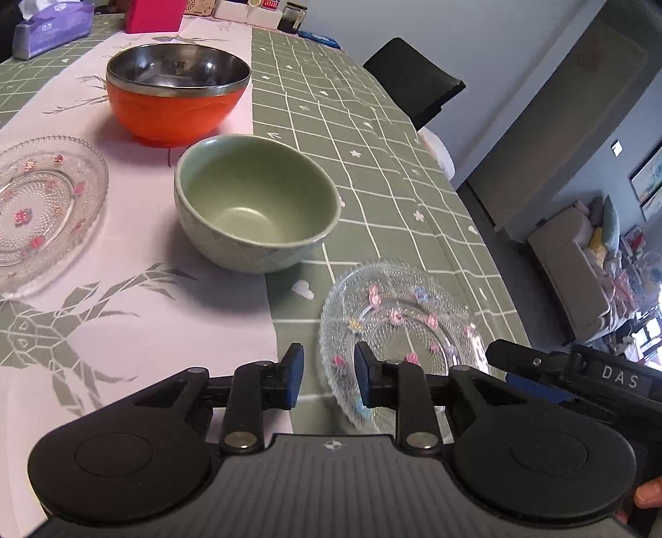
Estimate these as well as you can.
[request] How far back from pixel x=322, y=344 is pixel x=576, y=271 along the optical axis?
[a] 1607 millimeters
[b] 855 millimeters
[reply] a
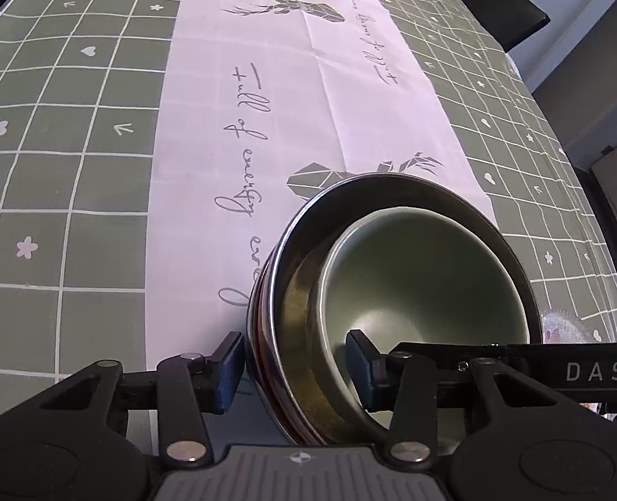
[request] How far back from pixel x=504, y=413 is pixel x=3, y=243 along the optical axis?
[a] 61 millimeters
[b] 105 millimeters
[reply] b
